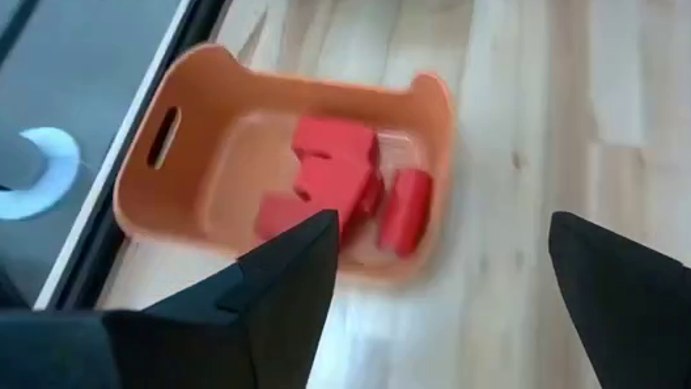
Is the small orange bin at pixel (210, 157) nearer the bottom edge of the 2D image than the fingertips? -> No.
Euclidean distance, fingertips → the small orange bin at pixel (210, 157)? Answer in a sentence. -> That's about 29.1 cm.
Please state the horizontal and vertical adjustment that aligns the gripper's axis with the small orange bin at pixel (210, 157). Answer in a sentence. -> You'd move 17.3 cm to the left and 6.3 cm down.
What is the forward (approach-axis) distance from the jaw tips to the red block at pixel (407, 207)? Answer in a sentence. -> It's 17.2 cm.
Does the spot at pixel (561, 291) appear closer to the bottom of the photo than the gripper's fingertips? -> Yes.
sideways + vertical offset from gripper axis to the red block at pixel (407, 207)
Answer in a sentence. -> The sideways and vertical offset from the gripper's axis to the red block at pixel (407, 207) is 1.2 cm to the left and 8.0 cm down.
